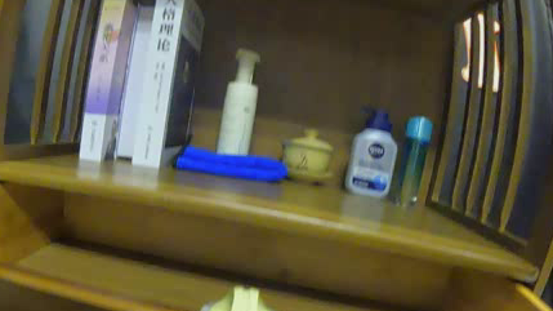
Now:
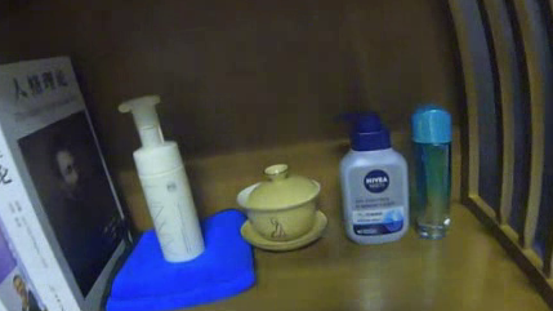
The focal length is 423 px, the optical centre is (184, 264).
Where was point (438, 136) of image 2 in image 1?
[423, 135]
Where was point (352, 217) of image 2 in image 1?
[353, 171]
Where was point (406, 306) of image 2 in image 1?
[383, 207]
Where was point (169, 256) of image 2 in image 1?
[224, 151]
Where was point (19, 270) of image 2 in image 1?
[117, 120]
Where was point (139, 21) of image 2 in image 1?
[260, 19]
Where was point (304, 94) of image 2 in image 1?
[342, 97]
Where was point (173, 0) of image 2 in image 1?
[287, 15]
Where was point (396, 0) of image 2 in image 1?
[421, 61]
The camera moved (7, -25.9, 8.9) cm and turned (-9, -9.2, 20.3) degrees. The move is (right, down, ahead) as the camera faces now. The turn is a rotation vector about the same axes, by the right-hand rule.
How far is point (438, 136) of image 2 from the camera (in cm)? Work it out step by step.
In image 1: (423, 135)
Lens distortion: too large to triangulate
Estimated depth ≈ 29.7 cm
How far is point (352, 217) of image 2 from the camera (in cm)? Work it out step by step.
In image 1: (353, 171)
Lens distortion: too large to triangulate
Estimated depth ≈ 36.9 cm
